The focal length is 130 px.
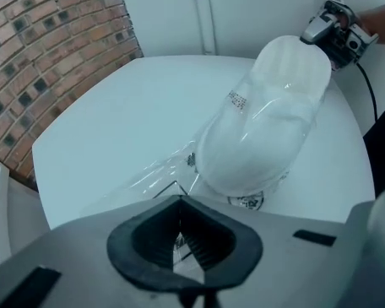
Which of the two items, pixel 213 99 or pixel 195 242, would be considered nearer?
pixel 195 242

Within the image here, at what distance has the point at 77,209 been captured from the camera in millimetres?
137

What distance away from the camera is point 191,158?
164 mm

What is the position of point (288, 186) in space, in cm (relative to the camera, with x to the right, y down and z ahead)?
(10.8, 3.9, 12.9)

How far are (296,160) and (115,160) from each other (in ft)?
0.847

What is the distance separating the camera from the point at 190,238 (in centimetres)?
10.1

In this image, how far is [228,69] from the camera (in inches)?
11.30

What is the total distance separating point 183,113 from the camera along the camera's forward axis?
213mm

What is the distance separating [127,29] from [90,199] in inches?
29.20

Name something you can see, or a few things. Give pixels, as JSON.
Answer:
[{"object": "clear plastic bag", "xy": [147, 180]}]

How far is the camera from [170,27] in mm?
371

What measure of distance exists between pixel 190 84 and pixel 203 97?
0.064 m

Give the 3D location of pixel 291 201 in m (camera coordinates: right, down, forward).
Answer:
(0.107, 0.053, 0.120)

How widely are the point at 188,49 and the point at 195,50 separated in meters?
0.033

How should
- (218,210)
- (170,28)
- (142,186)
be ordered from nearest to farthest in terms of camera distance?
(218,210) → (142,186) → (170,28)

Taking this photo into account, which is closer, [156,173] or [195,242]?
[195,242]

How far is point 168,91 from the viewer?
26.0 centimetres

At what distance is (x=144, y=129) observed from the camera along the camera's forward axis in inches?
8.03
